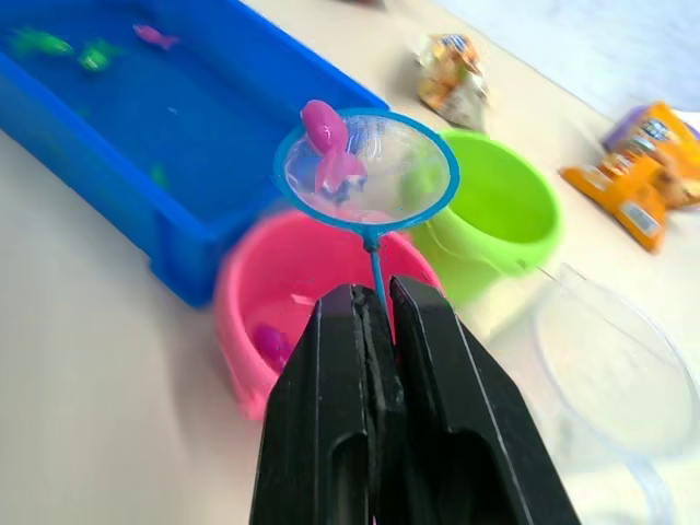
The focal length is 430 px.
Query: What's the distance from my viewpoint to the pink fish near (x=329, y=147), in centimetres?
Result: 17.9 centimetres.
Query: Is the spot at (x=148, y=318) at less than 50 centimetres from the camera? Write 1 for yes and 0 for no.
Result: 1
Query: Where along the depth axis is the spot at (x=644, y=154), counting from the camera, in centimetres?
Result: Roughly 50.0 centimetres from the viewpoint.
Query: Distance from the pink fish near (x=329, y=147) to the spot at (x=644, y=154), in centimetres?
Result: Approximately 48.5 centimetres.
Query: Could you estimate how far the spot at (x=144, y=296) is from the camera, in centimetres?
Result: Estimated at 27.6 centimetres.
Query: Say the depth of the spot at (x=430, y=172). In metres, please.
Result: The depth is 0.173 metres.
